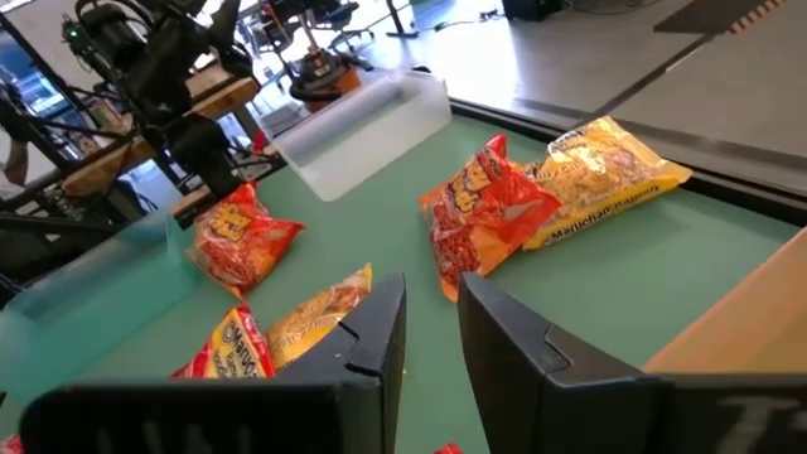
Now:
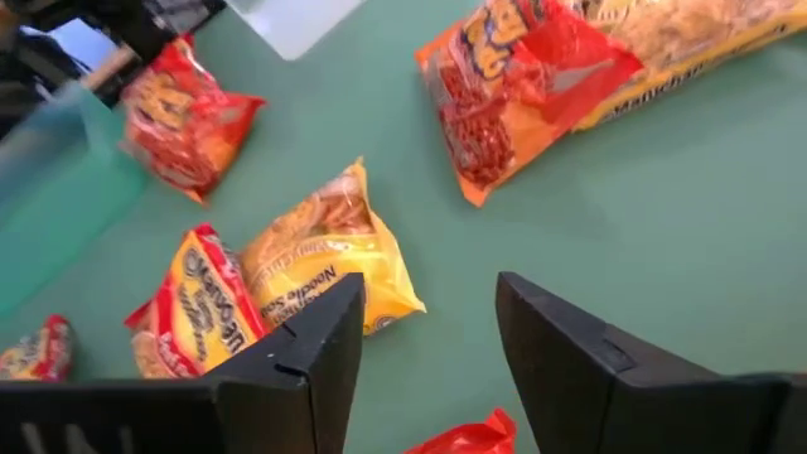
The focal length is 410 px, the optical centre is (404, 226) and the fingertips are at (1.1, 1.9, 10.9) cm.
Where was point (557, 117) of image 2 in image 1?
[510, 238]
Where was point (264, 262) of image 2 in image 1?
[285, 334]
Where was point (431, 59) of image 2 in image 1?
[429, 202]
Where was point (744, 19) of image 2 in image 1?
[628, 180]
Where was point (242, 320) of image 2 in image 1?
[262, 372]
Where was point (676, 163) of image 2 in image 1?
[594, 273]
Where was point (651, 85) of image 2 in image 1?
[575, 219]
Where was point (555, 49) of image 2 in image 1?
[506, 193]
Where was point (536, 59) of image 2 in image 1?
[495, 199]
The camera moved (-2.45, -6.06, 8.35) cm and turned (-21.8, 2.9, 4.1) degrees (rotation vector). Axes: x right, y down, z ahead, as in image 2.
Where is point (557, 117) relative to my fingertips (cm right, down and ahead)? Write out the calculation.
Same point in image 1: (510, 238)
Lens distortion: small
Corrected for the turn = (510, 238) rotated by (21.8, -2.9, -4.1) degrees = (489, 69)
Parallax in x = 489 - 557 = -68 px
Pixels from centre = 489 - 404 = 85 px
Depth = (focal length * move right - pixels from centre * move ahead) / parallax = (410 * (-2.45) - 85 * 8.35) / (-68) = (-1004.5 - 709.75) / (-68) = -1714.25 / (-68) = 25.2 cm
Right of the camera = (x - centre x) * depth / focal length = (557 - 404) * 25.2 / 410 = 9.4 cm
Down from the camera = (y - centre y) * depth / focal length = (117 - 226) * 25.2 / 410 = -6.7 cm
Offset = (right, down, depth) - fingertips = (9.4, -6.7, 25.2) - (1.1, 1.9, 10.9) = (8.3, -8.6, 14.3) cm
Between the fingers? no
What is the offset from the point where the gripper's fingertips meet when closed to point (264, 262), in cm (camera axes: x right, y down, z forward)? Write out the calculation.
Same point in image 1: (285, 334)
Lens distortion: small
Corrected for the turn = (285, 334) rotated by (21.8, -2.9, -4.1) degrees = (268, 185)
Parallax in y = 185 - 262 = -77 px
Pixels from centre = 185 - 226 = -41 px
Depth = (focal length * move down - pixels from centre * move ahead) / parallax = (410 * (-6.06) - (-41) * 8.35) / (-77) = (-2484.6 - (-342.35)) / (-77) = -2142.25 / (-77) = 27.8 cm
Right of the camera = (x - centre x) * depth / focal length = (264 - 404) * 27.8 / 410 = -9.5 cm
Down from the camera = (y - centre y) * depth / focal length = (262 - 226) * 27.8 / 410 = 2.4 cm
Offset = (right, down, depth) - fingertips = (-9.5, 2.4, 27.8) - (1.1, 1.9, 10.9) = (-10.6, 0.5, 16.9) cm
Between the fingers? no
